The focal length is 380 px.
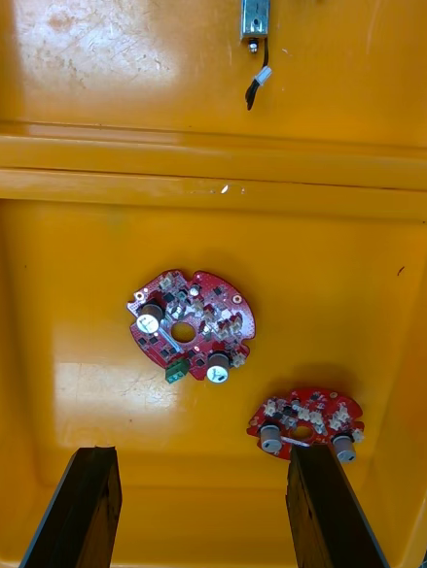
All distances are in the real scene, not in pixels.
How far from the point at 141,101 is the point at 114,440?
0.271 metres

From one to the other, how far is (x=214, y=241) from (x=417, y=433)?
0.205 m

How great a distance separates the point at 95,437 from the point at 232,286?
0.611 ft

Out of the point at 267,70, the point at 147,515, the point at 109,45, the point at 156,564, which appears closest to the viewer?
the point at 267,70

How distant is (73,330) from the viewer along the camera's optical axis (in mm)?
288

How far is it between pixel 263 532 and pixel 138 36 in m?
0.380

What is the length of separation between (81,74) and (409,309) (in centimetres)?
27.7

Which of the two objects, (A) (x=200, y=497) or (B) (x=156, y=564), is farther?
(A) (x=200, y=497)

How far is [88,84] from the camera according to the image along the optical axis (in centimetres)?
22.6

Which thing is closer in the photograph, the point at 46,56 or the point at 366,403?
the point at 46,56

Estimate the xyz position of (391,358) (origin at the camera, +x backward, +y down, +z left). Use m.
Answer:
(-0.305, 0.059, -0.141)

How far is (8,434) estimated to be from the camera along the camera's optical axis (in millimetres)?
286

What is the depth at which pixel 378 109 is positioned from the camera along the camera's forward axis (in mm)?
236

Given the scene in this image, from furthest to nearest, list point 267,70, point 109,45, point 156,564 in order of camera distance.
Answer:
point 156,564 > point 109,45 > point 267,70

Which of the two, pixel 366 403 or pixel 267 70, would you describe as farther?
pixel 366 403

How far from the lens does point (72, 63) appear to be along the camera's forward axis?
0.221 meters

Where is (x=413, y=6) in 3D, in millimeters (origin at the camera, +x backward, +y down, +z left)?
(-216, -160, -115)

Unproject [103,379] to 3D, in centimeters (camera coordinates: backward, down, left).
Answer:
(-30.6, 7.6, 8.8)

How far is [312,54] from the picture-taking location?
0.224m

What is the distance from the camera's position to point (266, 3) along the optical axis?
20.2 centimetres

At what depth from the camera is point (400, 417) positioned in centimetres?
30.6

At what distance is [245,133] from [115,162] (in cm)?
9.5

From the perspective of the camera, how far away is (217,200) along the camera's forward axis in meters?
0.191
